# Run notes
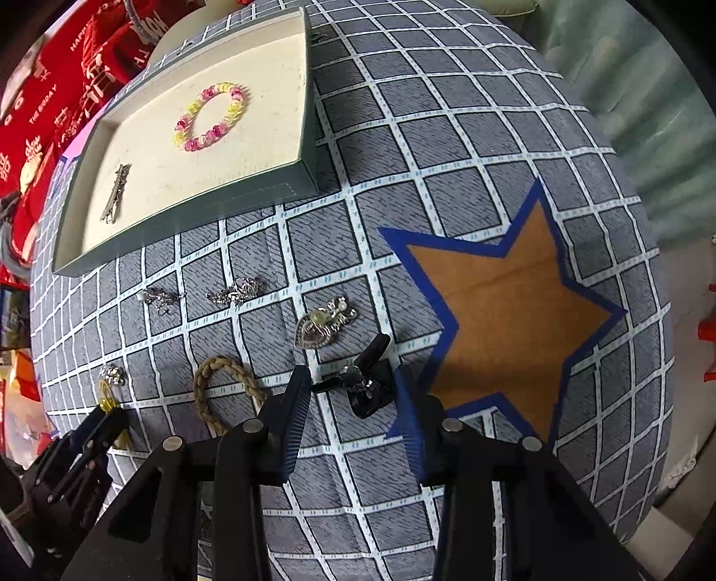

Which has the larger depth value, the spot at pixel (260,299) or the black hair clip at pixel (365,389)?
spot at pixel (260,299)
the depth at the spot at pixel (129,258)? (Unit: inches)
6.5
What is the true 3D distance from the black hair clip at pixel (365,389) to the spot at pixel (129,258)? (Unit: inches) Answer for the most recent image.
8.0
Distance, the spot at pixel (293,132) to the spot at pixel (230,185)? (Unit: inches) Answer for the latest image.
2.6
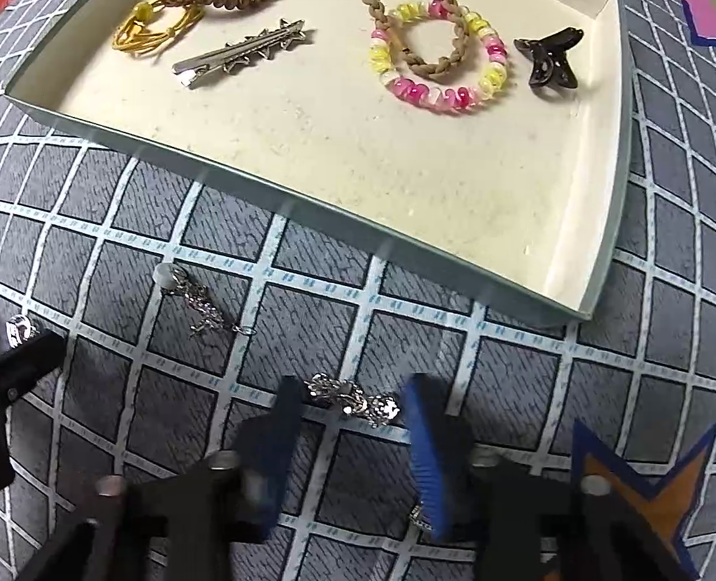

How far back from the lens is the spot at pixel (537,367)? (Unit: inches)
4.7
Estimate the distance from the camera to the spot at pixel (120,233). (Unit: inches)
5.1
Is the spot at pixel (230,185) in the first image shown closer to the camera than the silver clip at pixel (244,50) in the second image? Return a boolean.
True
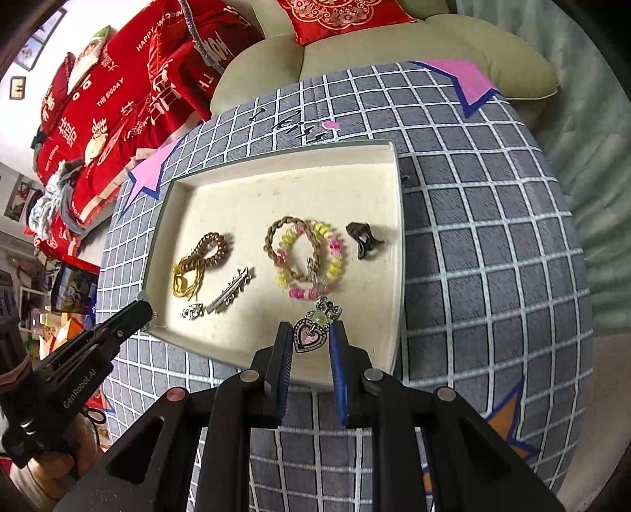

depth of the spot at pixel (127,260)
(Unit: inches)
13.4
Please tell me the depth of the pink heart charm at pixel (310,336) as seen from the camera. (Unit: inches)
5.1
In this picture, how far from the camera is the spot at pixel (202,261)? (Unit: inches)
10.1
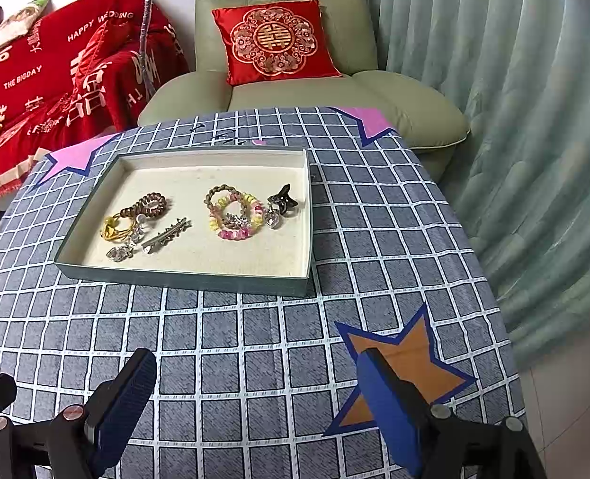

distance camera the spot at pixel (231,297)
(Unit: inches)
10.9
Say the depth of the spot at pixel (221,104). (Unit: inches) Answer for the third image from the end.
5.3
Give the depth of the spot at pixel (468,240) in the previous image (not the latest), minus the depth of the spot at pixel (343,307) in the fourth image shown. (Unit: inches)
-3.8
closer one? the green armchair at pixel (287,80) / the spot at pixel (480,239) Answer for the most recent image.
spot at pixel (480,239)
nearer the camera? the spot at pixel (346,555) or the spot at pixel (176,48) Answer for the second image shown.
spot at pixel (346,555)
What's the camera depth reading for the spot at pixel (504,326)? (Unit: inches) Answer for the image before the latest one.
6.0
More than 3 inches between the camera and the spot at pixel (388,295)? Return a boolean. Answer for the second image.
True
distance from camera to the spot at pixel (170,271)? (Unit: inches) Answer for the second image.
5.0
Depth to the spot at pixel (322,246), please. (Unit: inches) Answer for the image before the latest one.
8.6
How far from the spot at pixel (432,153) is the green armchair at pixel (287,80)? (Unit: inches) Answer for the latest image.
20.9
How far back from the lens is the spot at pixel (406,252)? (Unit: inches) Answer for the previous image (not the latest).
7.8
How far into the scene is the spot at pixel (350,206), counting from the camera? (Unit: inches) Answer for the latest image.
14.5
